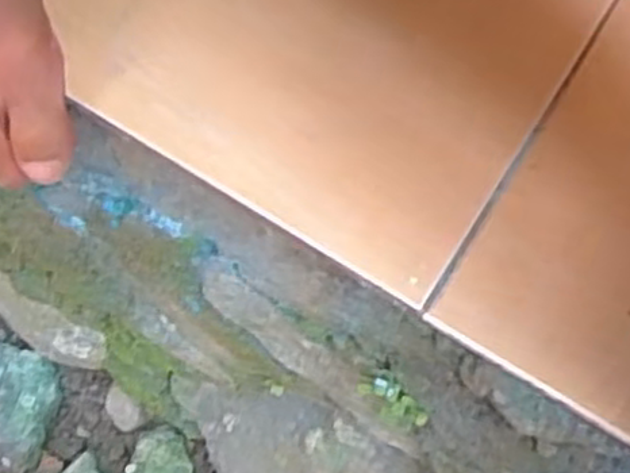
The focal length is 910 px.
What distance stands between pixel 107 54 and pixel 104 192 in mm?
84

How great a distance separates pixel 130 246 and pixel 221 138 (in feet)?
0.38

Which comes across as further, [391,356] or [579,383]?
[391,356]

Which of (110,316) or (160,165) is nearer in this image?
(160,165)

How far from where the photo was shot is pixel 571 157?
0.43m

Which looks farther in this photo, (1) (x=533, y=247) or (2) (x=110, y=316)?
(2) (x=110, y=316)

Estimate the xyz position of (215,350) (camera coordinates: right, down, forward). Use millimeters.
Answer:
(-64, 74, 586)

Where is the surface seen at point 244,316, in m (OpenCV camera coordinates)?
(-0.039, 0.044, 0.500)

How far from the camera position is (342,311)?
43.7 cm

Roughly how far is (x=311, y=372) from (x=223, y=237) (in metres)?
0.11

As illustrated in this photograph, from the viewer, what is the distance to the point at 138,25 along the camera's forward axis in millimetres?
436

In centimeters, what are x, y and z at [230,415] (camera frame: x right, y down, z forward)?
(-6.1, 13.0, 65.5)

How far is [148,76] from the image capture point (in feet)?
1.41

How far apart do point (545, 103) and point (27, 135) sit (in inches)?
9.39

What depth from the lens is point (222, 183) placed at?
411 mm

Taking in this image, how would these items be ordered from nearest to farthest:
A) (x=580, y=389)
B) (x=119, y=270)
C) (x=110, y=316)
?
(x=580, y=389) < (x=119, y=270) < (x=110, y=316)

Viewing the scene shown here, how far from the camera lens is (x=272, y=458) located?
0.63 metres

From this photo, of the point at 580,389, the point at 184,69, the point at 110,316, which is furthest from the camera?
the point at 110,316

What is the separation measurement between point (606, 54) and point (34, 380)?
0.54 meters

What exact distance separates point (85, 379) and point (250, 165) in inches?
17.19

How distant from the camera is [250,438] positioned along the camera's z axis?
2.116 ft

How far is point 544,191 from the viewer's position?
42.0 cm

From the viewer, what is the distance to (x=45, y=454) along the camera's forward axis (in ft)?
2.53
